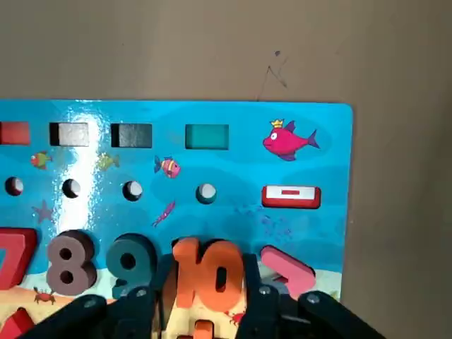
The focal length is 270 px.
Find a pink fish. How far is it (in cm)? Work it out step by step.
Position in the image: (170, 167)
Opposite edges: (155, 166), (180, 168)
Span in the image = √((180 - 155)² + (168 - 166)²) = 25 px
True span ≈ 1.5 cm
Depth = focal length × true span / span in the image = 270 × 1.5 / 25 = 16.2 cm
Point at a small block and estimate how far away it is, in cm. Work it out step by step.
Position in the image: (15, 133)
Opposite edges: (15, 122), (15, 144)
Span in the image = 144 - 122 = 22 px
True span ≈ 1.3 cm
Depth = focal length × true span / span in the image = 270 × 1.3 / 22 = 16.0 cm
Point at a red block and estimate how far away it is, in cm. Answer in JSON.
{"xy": [19, 323], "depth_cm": 17.2}
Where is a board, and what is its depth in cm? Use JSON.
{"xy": [250, 174], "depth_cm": 15.5}
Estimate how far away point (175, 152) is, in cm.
15.6
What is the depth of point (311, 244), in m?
0.157
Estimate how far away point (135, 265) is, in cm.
15.9
